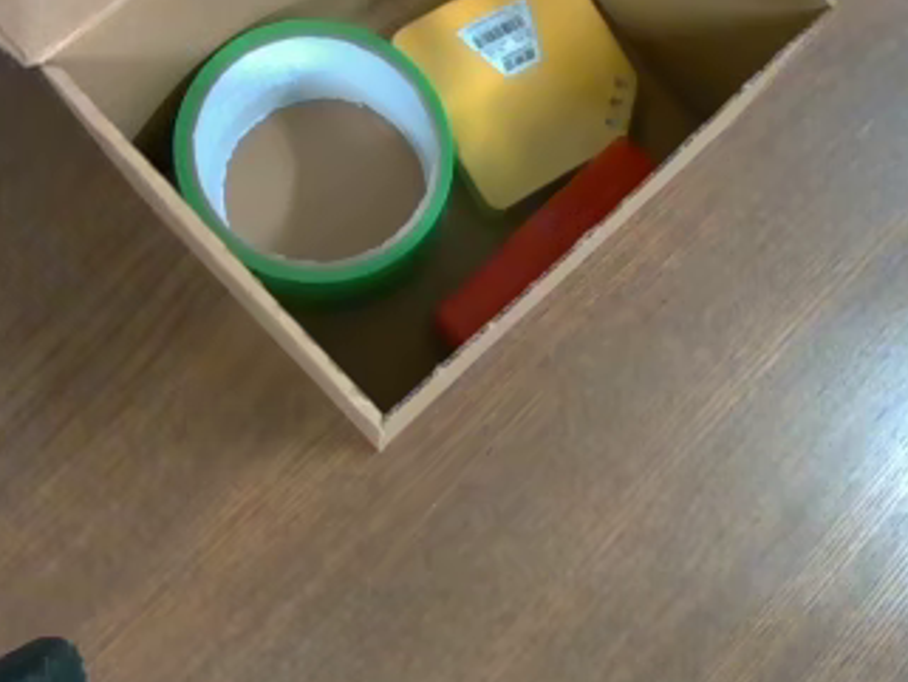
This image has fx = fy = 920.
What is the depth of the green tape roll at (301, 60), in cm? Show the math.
True size ≈ 9.2 cm
Opposite edges: (217, 53), (417, 253)
Size in pixels = √((417 − 217)² + (253 − 53)²) = 283 px
Depth = focal length × true size ÷ size in pixels = 920 × 9.2 ÷ 283 = 29.9 cm
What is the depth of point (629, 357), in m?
0.359
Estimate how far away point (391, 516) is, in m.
0.336
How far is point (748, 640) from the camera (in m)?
0.351
